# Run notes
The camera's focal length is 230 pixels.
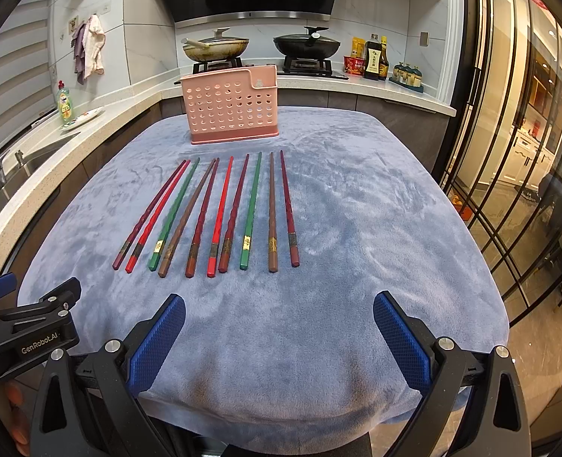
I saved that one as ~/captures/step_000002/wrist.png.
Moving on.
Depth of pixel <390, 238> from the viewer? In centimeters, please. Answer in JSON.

{"answer_cm": 24.7}

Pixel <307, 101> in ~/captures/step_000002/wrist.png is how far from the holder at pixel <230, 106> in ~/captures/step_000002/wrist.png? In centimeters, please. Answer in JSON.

{"answer_cm": 53.9}

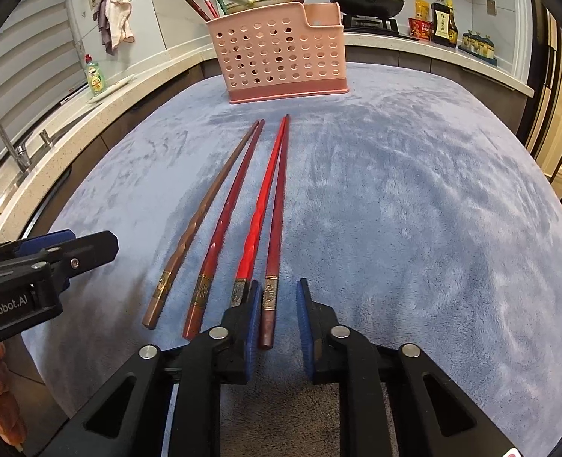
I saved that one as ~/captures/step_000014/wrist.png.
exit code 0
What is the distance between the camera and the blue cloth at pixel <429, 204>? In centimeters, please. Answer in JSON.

{"answer_cm": 14.2}

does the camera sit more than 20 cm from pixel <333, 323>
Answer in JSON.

{"answer": false}

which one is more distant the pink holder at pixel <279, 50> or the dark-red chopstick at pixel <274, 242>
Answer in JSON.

{"answer": "pink holder"}

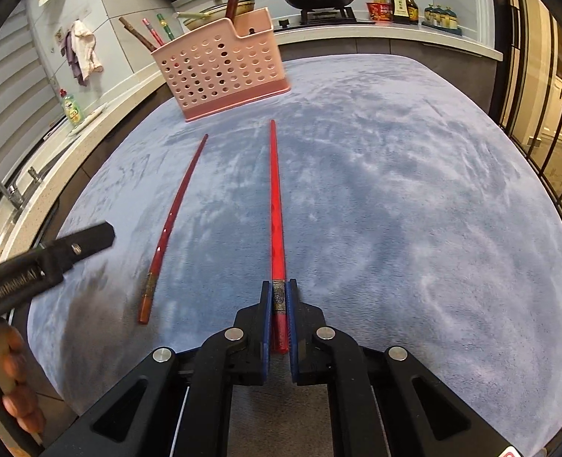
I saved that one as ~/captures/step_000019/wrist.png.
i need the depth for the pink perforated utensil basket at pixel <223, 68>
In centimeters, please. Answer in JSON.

{"answer_cm": 27.3}

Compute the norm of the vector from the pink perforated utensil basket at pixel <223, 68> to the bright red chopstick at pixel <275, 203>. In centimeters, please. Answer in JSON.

{"answer_cm": 25.4}

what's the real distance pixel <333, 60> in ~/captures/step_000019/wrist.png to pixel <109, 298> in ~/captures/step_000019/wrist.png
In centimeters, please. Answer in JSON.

{"answer_cm": 54.6}

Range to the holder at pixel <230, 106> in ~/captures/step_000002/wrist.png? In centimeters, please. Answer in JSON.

{"answer_cm": 39.4}

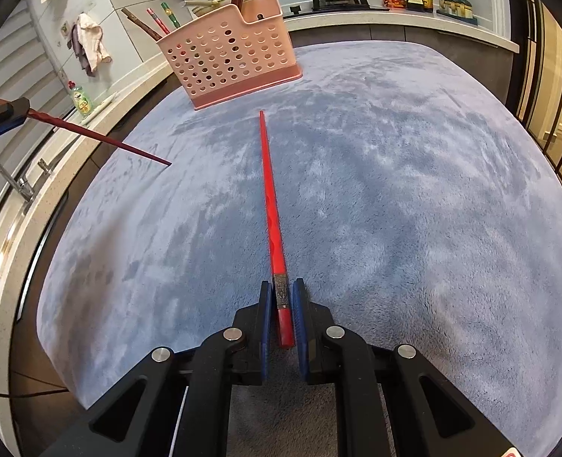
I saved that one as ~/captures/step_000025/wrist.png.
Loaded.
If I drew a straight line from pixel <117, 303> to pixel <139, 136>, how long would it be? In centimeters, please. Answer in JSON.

{"answer_cm": 35.5}

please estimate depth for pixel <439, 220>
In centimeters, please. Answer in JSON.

{"answer_cm": 11.6}

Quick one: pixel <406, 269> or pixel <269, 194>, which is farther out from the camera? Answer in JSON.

{"answer": "pixel <269, 194>"}

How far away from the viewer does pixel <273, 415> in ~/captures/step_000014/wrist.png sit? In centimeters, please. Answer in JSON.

{"answer_cm": 8.3}

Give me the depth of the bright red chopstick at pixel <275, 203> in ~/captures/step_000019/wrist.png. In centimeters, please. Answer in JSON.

{"answer_cm": 16.5}

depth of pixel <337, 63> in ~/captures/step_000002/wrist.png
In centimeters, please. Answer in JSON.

{"answer_cm": 114.0}

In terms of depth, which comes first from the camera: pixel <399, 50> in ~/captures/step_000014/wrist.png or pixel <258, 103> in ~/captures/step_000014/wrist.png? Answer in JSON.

{"answer": "pixel <258, 103> in ~/captures/step_000014/wrist.png"}

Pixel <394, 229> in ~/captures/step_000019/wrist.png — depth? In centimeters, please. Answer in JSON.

{"answer_cm": 13.3}

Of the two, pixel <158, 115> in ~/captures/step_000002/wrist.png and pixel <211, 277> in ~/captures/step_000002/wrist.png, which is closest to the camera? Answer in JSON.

{"answer": "pixel <211, 277> in ~/captures/step_000002/wrist.png"}

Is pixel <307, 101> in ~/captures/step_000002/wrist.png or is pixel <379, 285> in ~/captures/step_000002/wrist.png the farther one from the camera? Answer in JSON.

{"answer": "pixel <307, 101> in ~/captures/step_000002/wrist.png"}

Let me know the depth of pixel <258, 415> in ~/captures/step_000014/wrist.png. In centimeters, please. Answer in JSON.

{"answer_cm": 8.4}

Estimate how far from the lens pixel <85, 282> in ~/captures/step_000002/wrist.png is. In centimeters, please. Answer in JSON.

{"answer_cm": 19.9}

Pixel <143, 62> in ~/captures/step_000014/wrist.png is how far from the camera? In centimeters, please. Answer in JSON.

{"answer_cm": 63.3}

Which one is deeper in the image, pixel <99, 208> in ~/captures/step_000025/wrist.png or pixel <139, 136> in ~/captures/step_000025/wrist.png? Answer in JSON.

{"answer": "pixel <139, 136> in ~/captures/step_000025/wrist.png"}

